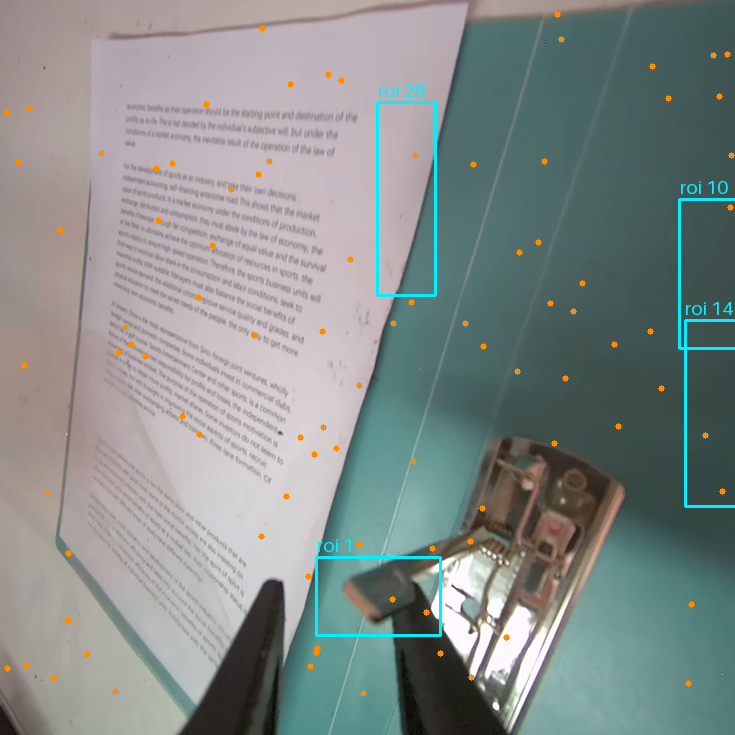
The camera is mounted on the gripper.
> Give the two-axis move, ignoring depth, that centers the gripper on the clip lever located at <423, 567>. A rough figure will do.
Right: 2 centimeters, then up: 0 centimeters
